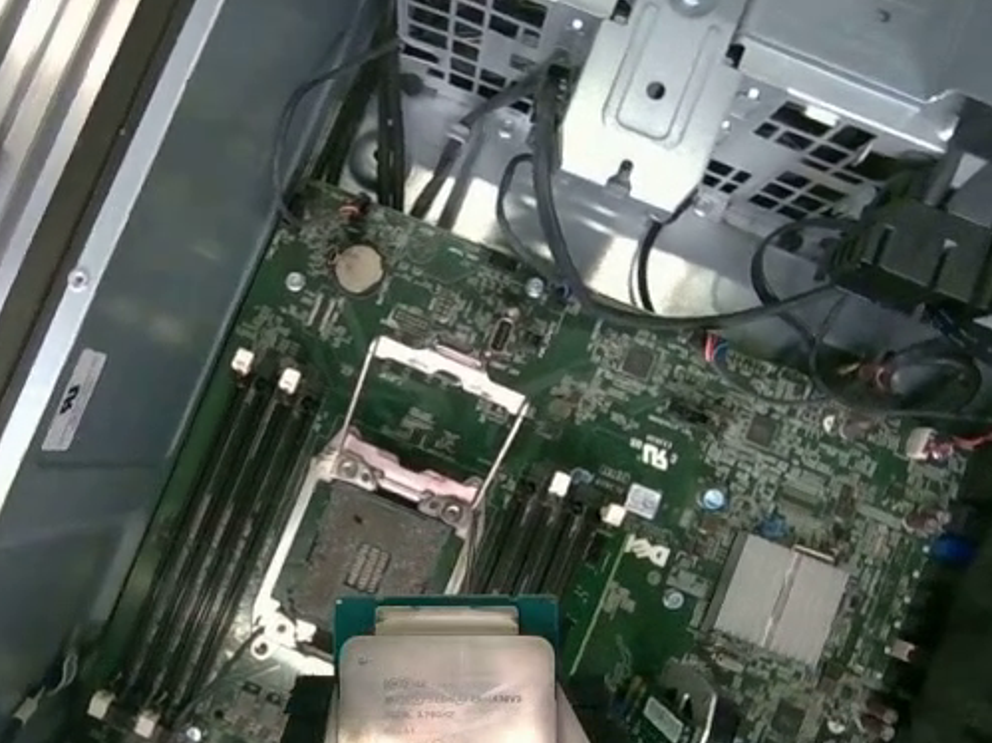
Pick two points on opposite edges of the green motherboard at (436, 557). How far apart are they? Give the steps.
Actual size: about 30.6 cm
Edges: (180, 458), (889, 734)
Size in the image = sqrt((889 - 180)^2 + (734 - 458)^2) = 761 px
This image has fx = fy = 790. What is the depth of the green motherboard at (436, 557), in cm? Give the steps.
Depth = focal length * actual size / size in the image = 790 * 30.6 / 761 = 31.8 cm
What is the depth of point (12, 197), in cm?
36.0
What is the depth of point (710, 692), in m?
0.26
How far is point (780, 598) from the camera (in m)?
0.31
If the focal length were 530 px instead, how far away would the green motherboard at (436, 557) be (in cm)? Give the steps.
Depth = focal length * actual size / size in the image = 530 * 30.6 / 761 = 21.3 cm
